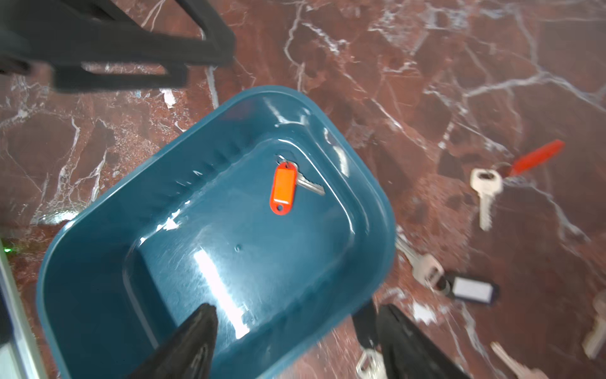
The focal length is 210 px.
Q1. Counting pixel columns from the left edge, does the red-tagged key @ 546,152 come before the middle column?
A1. no

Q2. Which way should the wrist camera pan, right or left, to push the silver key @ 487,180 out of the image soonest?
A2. left

